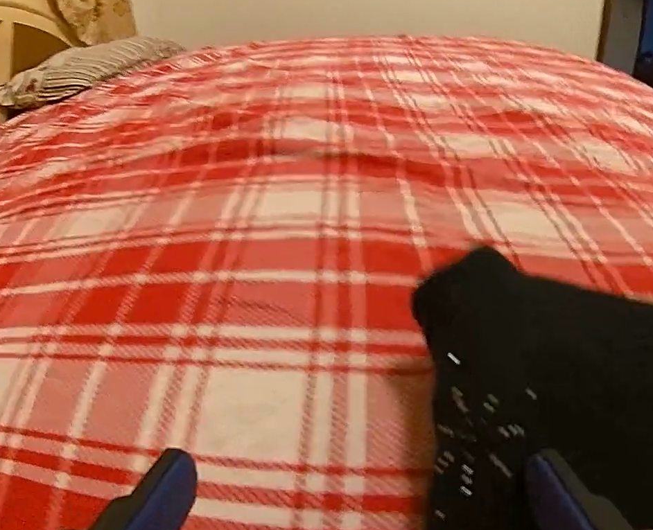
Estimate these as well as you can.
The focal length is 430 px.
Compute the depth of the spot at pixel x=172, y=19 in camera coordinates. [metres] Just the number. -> 1.67
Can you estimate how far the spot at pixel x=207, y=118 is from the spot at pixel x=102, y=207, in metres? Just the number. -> 0.22
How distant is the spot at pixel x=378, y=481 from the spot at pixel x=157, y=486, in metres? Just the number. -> 0.09
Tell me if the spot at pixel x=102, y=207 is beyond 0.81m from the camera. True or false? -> False
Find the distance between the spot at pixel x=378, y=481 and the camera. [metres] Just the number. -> 0.14
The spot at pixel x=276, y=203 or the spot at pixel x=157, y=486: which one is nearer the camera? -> spot at pixel x=157, y=486
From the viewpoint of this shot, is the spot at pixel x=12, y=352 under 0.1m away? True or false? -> False
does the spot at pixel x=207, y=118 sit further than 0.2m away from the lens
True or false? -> True
